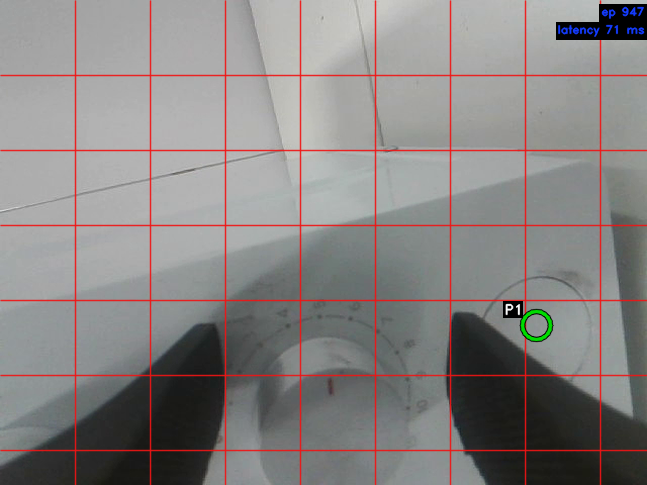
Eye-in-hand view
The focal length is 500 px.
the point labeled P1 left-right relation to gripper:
right
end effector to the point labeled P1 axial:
19 mm
